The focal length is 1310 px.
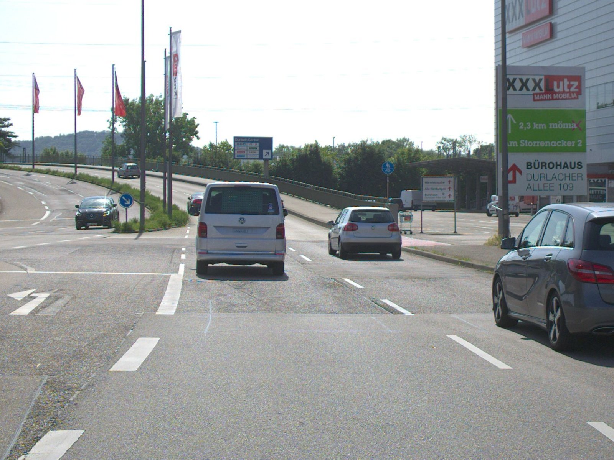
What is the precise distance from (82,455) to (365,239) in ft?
91.9

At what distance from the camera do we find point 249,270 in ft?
90.1

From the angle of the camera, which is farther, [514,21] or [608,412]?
[514,21]

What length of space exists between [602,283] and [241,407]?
172 inches

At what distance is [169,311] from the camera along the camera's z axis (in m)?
17.5

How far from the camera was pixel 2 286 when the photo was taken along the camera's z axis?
21402mm

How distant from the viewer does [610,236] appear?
12.6 meters

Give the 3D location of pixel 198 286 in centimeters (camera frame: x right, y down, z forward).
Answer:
(-183, 96, 2225)

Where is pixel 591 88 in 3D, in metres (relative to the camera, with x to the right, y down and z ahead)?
(9.37, -4.63, 43.14)

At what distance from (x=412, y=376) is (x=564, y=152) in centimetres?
3266

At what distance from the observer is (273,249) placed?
26.2 metres

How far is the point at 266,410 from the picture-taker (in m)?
9.43

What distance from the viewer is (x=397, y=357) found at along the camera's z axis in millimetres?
12468

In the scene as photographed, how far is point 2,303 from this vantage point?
17.9 meters

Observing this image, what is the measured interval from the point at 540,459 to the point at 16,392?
14.4 ft

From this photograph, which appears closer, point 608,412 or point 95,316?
point 608,412

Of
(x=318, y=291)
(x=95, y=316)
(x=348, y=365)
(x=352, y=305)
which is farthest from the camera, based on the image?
(x=318, y=291)

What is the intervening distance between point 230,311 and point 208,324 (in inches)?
70.9

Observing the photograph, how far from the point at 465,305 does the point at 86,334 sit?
656 cm

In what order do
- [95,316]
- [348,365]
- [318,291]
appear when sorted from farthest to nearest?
[318,291] → [95,316] → [348,365]

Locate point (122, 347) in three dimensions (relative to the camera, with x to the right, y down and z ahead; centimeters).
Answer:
(-186, 118, 1331)

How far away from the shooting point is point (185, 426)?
28.5ft
